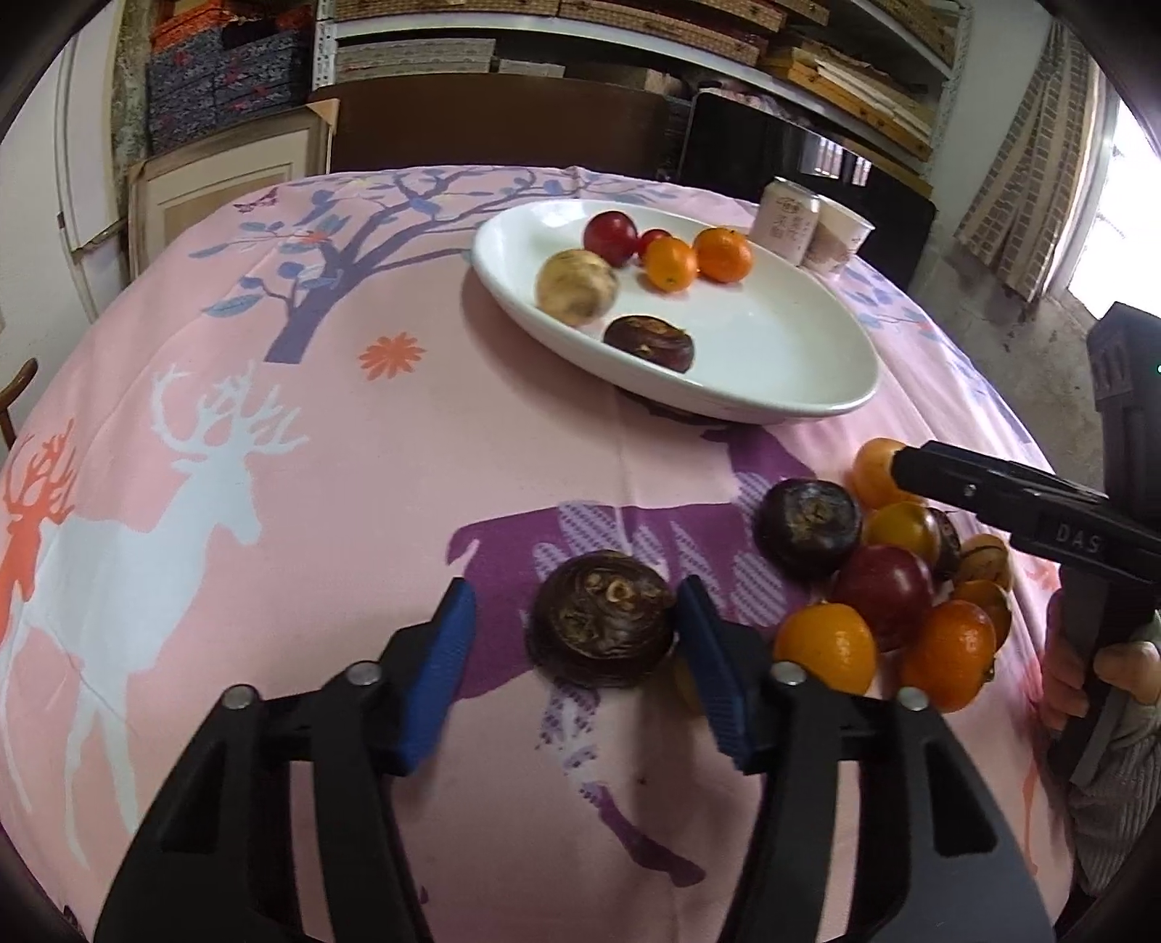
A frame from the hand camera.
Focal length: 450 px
[request] If the robot exchanged the positions of the dark round fruit at (602, 620) and the small orange at (828, 640), would the small orange at (828, 640) appear on the right or left of the dark round fruit at (602, 620)?
[reply] Left
[request] If the image were rotated 180 degrees in its own plane, which side of the small orange at (828, 640) would the dark round fruit at (602, 620) be on, right or left?
[reply] Right
